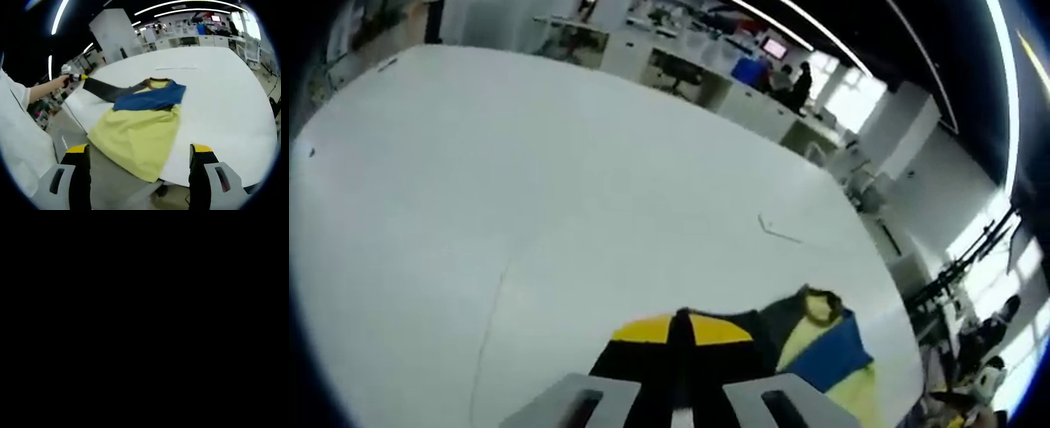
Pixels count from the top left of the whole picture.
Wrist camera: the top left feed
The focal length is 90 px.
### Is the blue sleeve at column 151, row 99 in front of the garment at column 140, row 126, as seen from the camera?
no

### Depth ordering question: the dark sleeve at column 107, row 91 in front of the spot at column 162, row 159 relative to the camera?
no

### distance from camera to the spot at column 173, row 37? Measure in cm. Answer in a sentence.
Seen from the camera, the spot at column 173, row 37 lies at a depth of 177.9 centimetres.

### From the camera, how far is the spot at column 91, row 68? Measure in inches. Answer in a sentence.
Relative to the camera, the spot at column 91, row 68 sits at a depth of 189.6 inches.

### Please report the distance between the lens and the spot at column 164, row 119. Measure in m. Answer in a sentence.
In this image, the depth of the spot at column 164, row 119 is roughly 0.296 metres.

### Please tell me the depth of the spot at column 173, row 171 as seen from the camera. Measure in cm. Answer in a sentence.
Along the camera's viewing axis, the spot at column 173, row 171 is 17.8 centimetres out.

